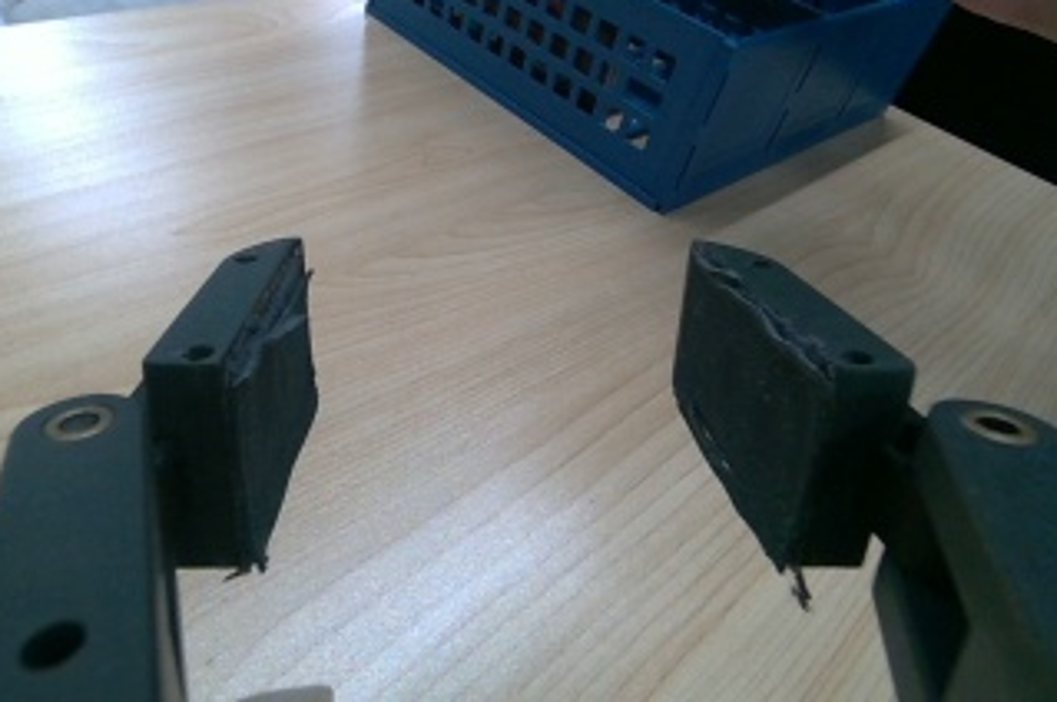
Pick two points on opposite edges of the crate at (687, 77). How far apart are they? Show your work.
True size: about 29.4 cm
Edges: (442, 59), (916, 59)
Size in the image = 916 - 442 = 474 px
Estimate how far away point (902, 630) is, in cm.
6.8
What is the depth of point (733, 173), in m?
0.381
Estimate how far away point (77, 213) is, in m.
0.289
